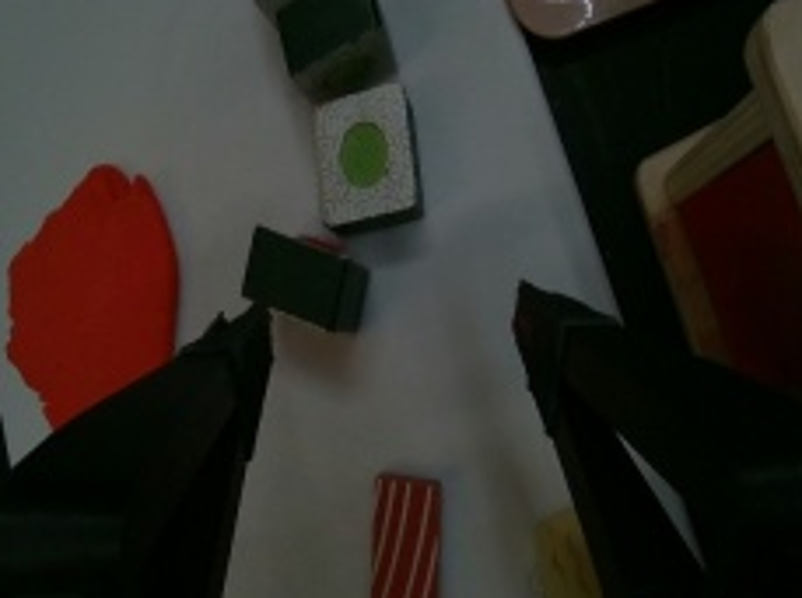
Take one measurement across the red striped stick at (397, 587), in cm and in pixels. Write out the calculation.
Physical span ≈ 2.4 cm
Opposite edges: (374, 587), (437, 589)
Span in pixels = √((437 − 374)² + (589 − 587)²) = 63 px
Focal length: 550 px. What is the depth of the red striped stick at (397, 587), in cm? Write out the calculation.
Depth = focal length × physical span ÷ span in pixels = 550 × 2.4 ÷ 63 = 21.0 cm
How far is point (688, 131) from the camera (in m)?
0.207
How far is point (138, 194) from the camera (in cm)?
24.6
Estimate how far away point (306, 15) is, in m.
0.205
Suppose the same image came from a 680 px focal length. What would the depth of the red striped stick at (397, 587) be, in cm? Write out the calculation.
Depth = focal length × physical span ÷ span in pixels = 680 × 2.4 ÷ 63 = 25.9 cm
